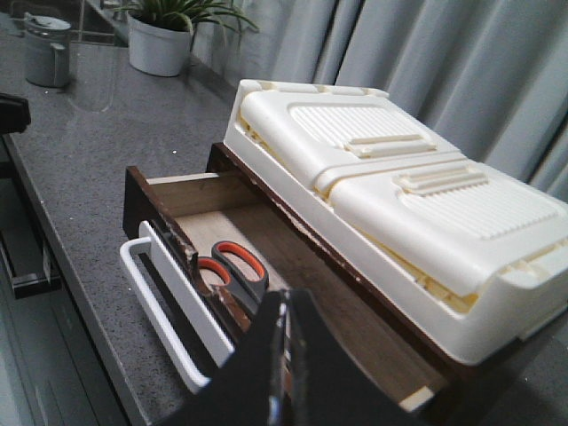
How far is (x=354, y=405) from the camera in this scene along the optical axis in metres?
0.065

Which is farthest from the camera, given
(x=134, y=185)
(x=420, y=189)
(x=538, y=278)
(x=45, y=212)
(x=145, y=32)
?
(x=145, y=32)

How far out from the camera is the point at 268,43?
1164 mm

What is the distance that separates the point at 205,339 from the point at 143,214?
0.476 feet

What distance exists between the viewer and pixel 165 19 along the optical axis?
1.130 meters

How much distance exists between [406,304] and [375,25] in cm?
73.2

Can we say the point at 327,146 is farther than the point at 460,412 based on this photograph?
Yes

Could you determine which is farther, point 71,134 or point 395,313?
point 71,134

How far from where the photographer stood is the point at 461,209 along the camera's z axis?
369 millimetres

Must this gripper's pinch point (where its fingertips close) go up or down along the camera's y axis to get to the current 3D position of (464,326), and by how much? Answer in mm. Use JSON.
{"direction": "down", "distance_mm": 51}

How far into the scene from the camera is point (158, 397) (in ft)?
1.456

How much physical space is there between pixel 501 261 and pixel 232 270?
23.6 centimetres

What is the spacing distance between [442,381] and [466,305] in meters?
0.057

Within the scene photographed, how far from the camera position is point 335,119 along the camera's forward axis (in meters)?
0.476

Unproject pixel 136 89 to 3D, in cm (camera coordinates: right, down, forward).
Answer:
(-37.8, -28.6, 109.3)

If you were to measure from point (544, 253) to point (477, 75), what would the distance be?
536 mm

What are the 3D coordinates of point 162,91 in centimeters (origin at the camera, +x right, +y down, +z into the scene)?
(-32.2, -28.9, 112.8)

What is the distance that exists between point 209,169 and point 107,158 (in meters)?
0.376

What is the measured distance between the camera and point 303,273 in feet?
1.539

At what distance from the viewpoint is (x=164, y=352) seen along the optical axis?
48.8 cm

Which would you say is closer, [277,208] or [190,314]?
[190,314]

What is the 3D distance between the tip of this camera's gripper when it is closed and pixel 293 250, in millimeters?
381

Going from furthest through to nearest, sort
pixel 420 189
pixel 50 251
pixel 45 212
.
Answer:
pixel 50 251
pixel 45 212
pixel 420 189

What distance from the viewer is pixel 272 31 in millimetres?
1145

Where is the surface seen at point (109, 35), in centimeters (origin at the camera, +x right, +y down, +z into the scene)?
(-56.8, -53.6, 140.2)

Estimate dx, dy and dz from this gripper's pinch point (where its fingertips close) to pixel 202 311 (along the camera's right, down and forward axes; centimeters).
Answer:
(-6.4, 4.9, 21.1)

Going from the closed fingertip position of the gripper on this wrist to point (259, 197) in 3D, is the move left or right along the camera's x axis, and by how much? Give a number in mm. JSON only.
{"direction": "left", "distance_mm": 29}
